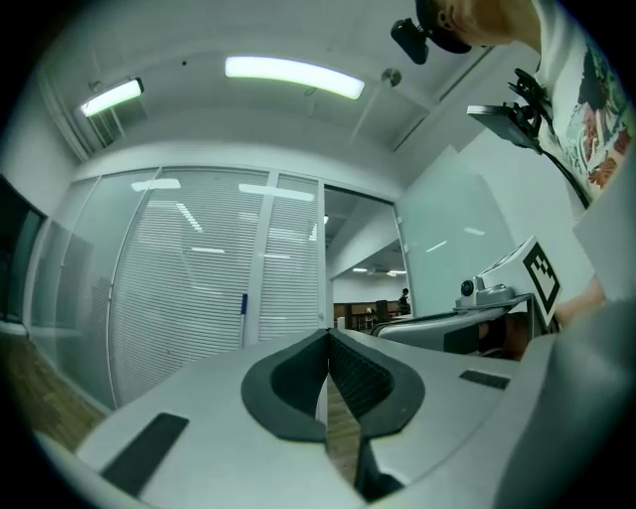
> The surface at 231,141 vs the surface at 315,145, which is nearer the lens?
The surface at 231,141
> From this vantage point, how far off is the surface at 214,140 (feet)?
4.0 feet
> Which one is closer up, the surface at 408,208 or the surface at 257,207?
The surface at 257,207
> What is the depth value of the surface at 226,225 (feet)?
3.3 feet
> What's the spatial distance between the surface at 408,208 and the surface at 214,140 (feet)?
7.6 feet
> From this vantage point, how far off is the surface at 218,131 (feet)?
4.2 feet
